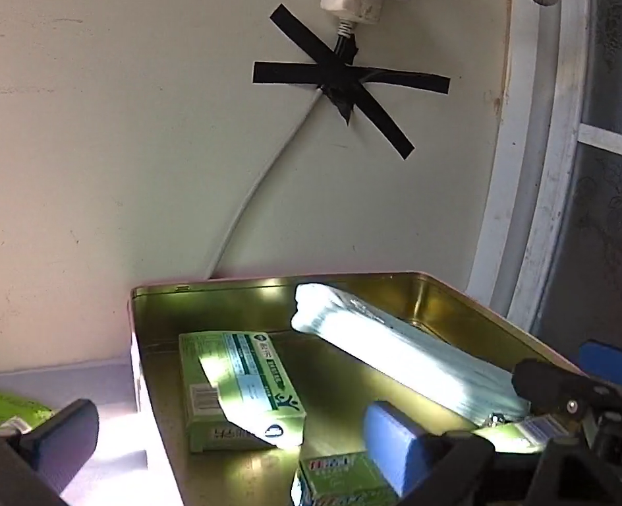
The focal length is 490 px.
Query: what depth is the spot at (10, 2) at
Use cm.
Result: 27.5 cm
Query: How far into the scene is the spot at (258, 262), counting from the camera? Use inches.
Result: 18.2 in
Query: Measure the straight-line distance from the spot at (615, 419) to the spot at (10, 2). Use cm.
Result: 42.8 cm
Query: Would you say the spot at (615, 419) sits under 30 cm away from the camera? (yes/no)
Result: yes
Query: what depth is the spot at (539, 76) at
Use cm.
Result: 53.3 cm
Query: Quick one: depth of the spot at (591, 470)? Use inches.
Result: 3.1 in
